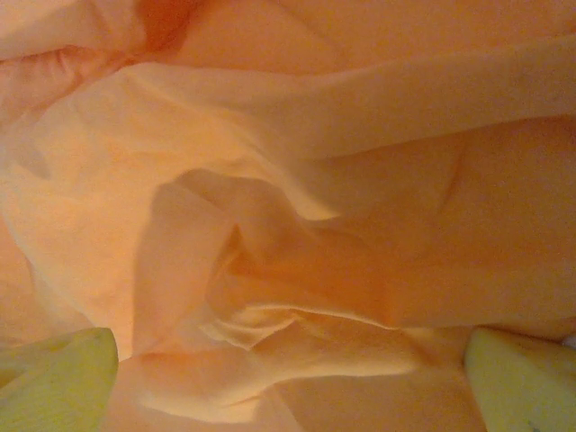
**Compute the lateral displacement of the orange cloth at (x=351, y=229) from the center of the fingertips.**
0.6 inches to the right to line up with the orange cloth at (x=351, y=229).

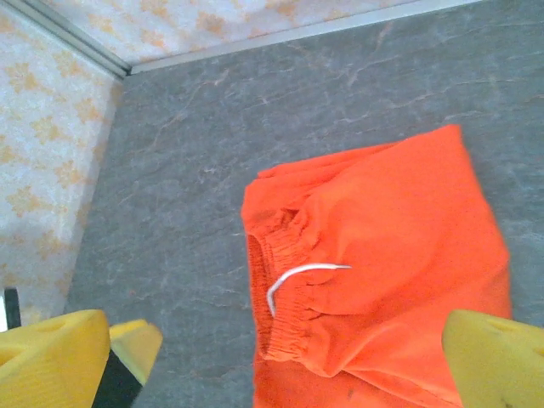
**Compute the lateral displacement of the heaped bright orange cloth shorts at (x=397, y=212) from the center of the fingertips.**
4.9 inches to the right to line up with the heaped bright orange cloth shorts at (x=397, y=212).

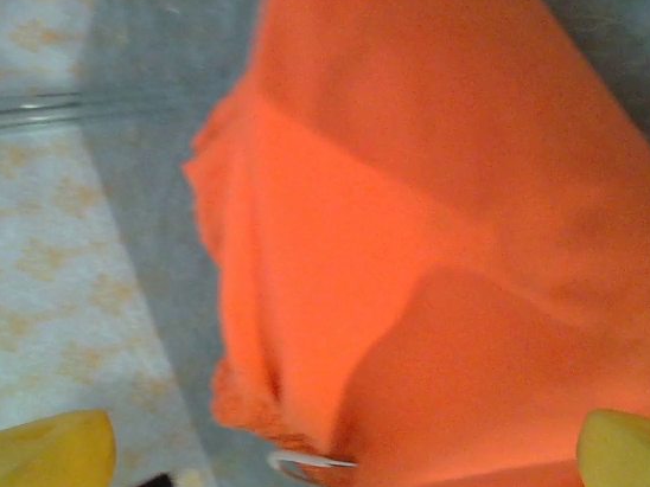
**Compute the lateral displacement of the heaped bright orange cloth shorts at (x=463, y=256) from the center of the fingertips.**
1.5 inches to the right to line up with the heaped bright orange cloth shorts at (x=463, y=256).

